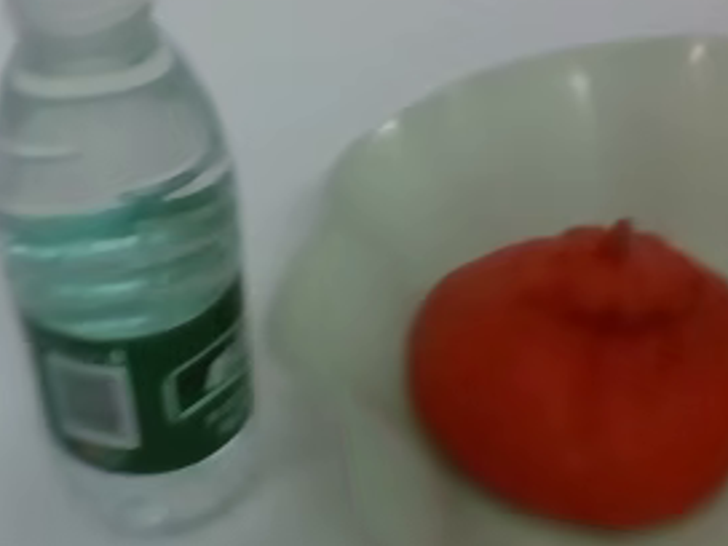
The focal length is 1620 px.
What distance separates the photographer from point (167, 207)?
0.368 m

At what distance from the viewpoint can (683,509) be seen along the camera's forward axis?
430 millimetres

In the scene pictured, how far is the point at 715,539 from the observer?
43.6cm

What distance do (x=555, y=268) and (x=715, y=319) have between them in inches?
1.66

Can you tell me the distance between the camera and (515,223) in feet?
1.604

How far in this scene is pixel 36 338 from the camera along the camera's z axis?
1.297ft

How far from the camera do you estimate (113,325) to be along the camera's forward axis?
1.246 ft

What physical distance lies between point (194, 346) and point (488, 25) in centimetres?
25.3

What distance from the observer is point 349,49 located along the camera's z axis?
594mm

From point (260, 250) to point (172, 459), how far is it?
12.0cm

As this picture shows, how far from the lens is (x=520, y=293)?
420 mm

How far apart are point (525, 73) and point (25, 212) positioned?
0.181 m

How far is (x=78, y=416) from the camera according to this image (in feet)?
1.330

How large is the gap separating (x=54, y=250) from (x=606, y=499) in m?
0.154

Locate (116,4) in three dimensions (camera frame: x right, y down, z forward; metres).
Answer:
(-0.051, -0.056, 0.333)

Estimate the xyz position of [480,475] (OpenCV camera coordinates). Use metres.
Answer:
(0.031, 0.053, 0.433)

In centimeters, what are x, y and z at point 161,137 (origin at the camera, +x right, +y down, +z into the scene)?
(-4.5, -3.0, 36.1)

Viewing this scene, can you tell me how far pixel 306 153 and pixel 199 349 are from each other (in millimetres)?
172
